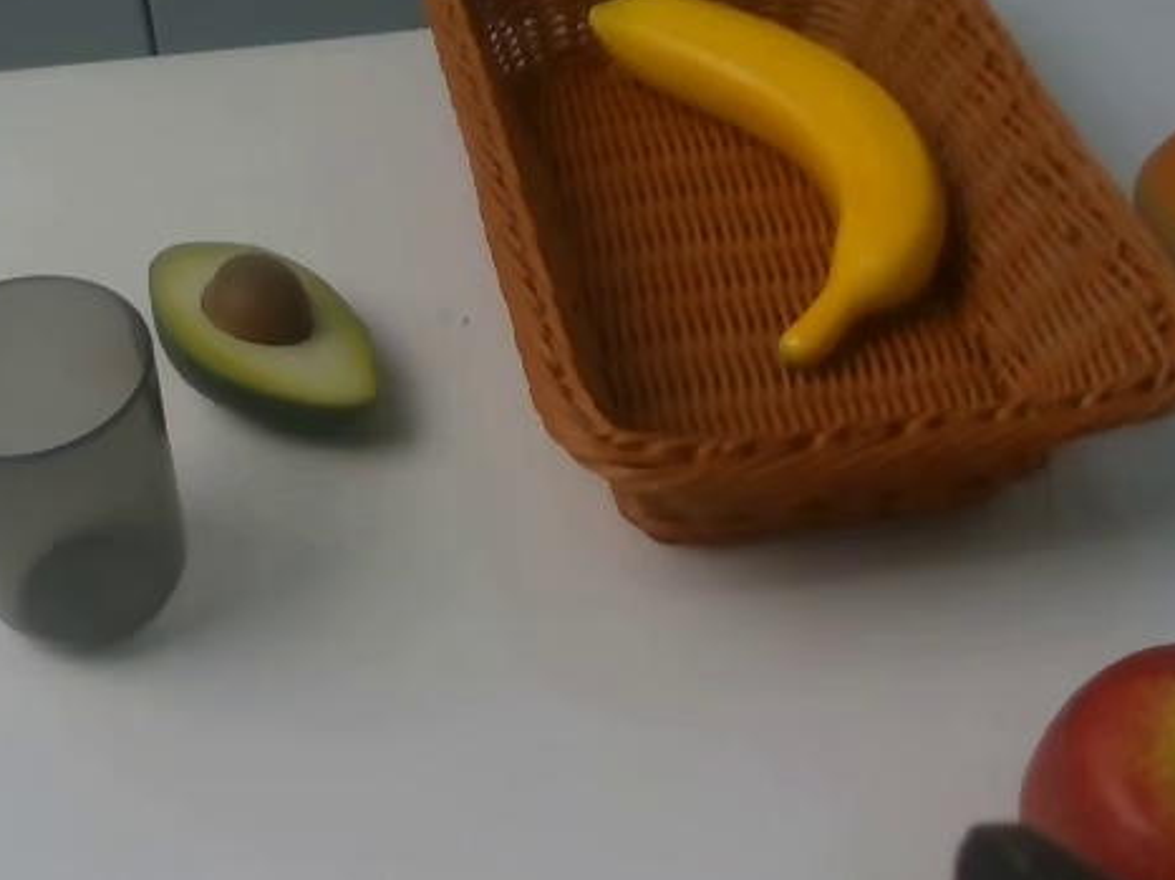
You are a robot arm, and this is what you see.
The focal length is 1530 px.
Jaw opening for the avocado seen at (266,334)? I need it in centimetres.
That'd be about 5.2 centimetres.
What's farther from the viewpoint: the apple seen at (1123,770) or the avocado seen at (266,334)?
The avocado is further away.
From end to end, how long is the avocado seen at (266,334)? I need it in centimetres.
8.4 centimetres or so.
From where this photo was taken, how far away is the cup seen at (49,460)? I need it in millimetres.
Roughly 395 millimetres.
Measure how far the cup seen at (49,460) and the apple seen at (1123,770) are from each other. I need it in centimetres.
approx 27.3 centimetres
